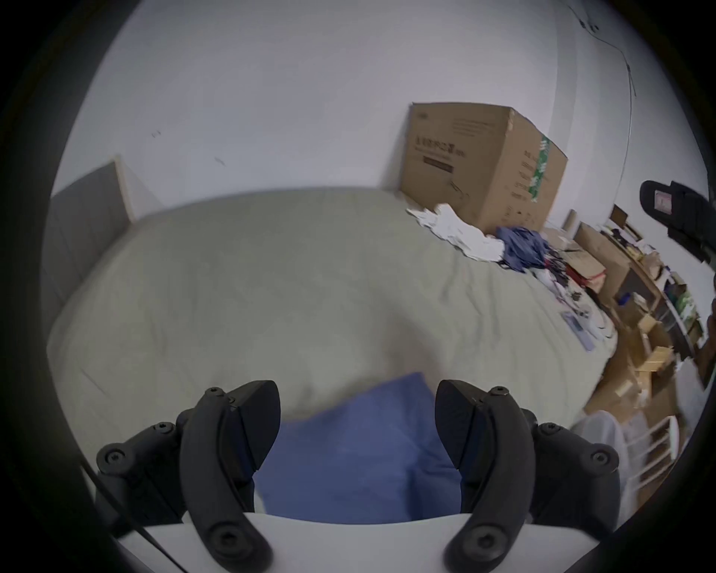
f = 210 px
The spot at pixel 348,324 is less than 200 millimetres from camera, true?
No
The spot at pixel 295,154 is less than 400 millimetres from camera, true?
No
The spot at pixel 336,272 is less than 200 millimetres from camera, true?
No
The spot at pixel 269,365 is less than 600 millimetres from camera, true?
Yes
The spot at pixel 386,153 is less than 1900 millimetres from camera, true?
Yes
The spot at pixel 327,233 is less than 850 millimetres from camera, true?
Yes
